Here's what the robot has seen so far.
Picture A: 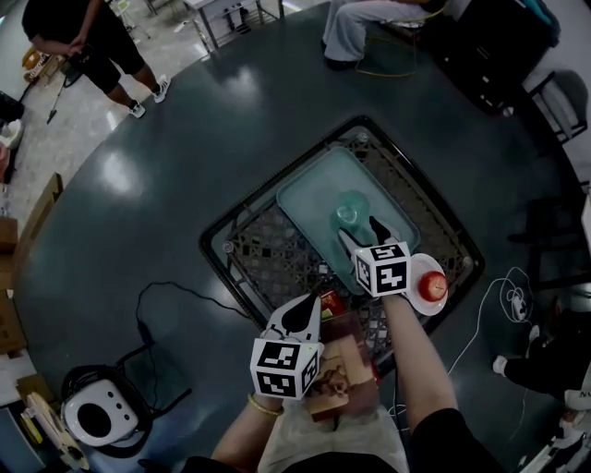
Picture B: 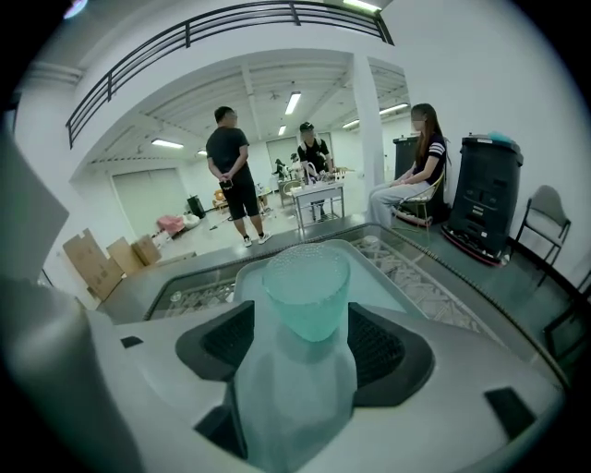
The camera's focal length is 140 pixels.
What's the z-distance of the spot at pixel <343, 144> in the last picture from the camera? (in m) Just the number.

5.61

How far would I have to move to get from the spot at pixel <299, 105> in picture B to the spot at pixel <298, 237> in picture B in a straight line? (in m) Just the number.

3.99

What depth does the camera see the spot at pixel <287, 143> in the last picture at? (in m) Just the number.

5.37

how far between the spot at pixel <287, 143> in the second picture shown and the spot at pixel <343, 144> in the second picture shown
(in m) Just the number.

2.54

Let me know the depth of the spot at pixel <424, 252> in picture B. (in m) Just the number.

0.23

